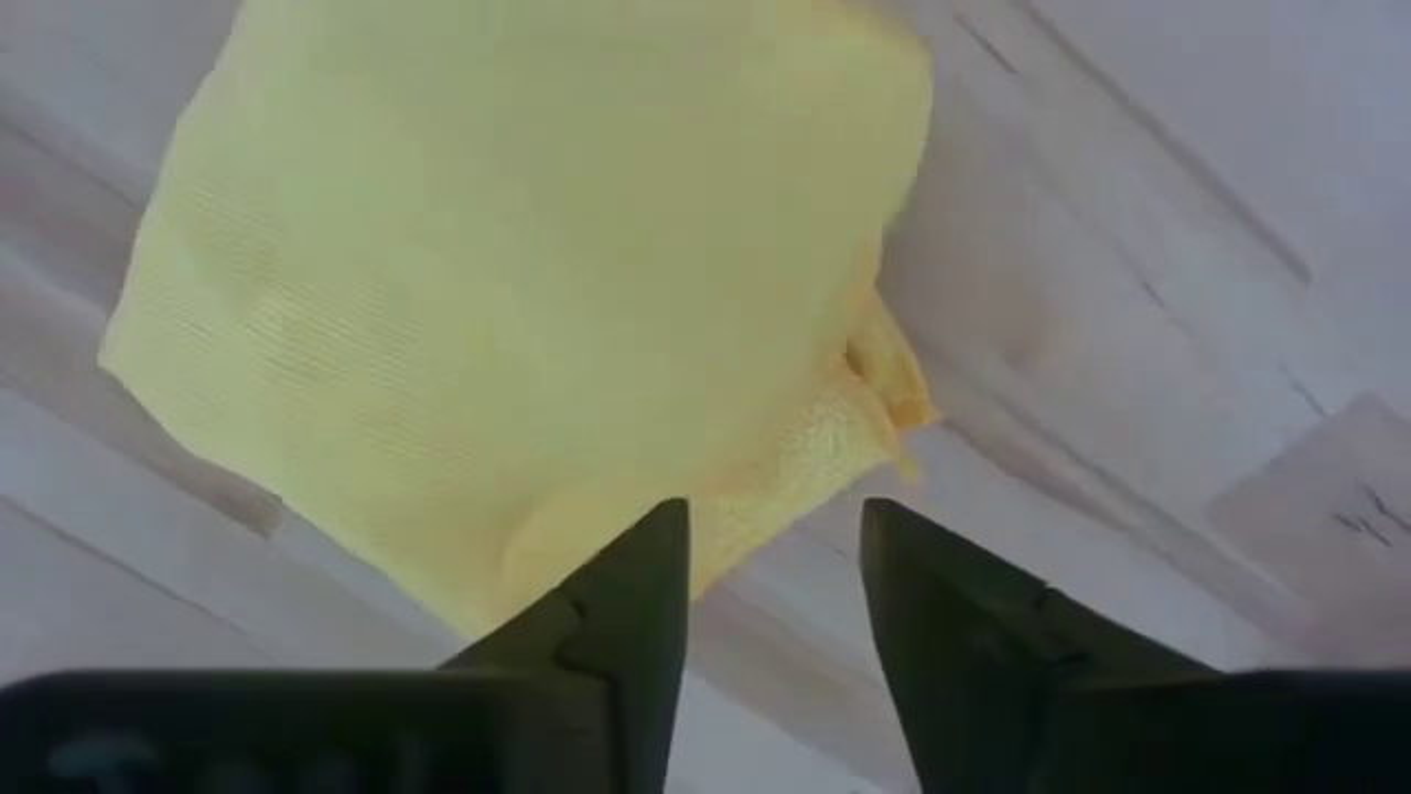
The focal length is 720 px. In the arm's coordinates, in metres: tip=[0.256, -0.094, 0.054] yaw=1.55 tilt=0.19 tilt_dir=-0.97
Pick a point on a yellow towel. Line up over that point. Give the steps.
Yellow towel: pixel (501, 316)
Where the gripper would land: (793, 391)
Gap right in the image ≈ -0.062 m
Gap up in the image ≈ 0.013 m
Image right, in the arm's axes = (cos(yaw), sin(yaw)) = (cos(1.55), sin(1.55)) = (0.021, 1.000)
Image up, in the arm's axes = (-sin(yaw), cos(yaw)) = (-1.000, 0.021)
Move = gap right * image right + gap up * image up = -0.062 * (0.021, 1.000) + 0.013 * (-1.000, 0.021) = (-0.014, -0.062) m
New position = tip + move = (0.256, -0.094) + (-0.014, -0.062) = (0.242, -0.156) m
Length of the move = sqrt((-0.014)^2 + (-0.062)^2) = 0.064 m
Lined up already (within 0.02 m)? 0.064 >= 0.02, so no
